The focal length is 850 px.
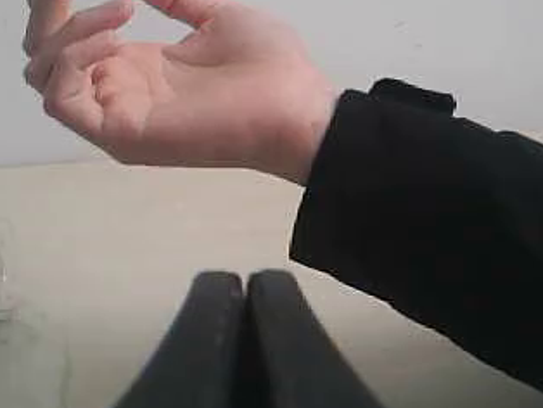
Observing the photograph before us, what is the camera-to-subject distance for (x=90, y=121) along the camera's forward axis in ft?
1.095

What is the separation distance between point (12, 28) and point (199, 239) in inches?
9.89

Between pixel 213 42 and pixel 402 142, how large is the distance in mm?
90

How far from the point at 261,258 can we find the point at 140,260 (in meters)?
0.085

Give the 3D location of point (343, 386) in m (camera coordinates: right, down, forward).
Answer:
(0.007, 0.018, 0.089)

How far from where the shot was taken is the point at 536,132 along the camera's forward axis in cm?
72.5

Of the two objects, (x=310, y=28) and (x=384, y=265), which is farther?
(x=310, y=28)

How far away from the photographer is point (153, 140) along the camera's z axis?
330 mm

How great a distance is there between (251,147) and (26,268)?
0.326 meters

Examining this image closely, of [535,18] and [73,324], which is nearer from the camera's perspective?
[73,324]

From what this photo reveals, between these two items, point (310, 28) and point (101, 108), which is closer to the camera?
point (101, 108)

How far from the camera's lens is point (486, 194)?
30.6 cm

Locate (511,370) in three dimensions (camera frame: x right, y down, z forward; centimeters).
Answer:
(8.9, 6.1, 33.3)

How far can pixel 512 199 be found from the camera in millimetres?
304

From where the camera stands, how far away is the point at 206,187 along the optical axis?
2.259 feet

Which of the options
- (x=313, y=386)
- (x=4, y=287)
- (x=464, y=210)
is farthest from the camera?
(x=4, y=287)

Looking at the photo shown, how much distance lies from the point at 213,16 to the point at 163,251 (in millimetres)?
281

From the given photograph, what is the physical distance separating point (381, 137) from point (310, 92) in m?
0.033

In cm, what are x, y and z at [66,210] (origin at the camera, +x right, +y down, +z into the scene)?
(-16.3, 0.5, 67.7)

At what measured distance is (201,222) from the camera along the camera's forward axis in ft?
2.093

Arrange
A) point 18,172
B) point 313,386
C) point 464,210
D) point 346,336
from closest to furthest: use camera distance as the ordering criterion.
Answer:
point 313,386 < point 464,210 < point 346,336 < point 18,172

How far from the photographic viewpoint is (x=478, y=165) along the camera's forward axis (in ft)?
1.018

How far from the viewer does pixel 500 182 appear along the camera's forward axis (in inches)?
12.08
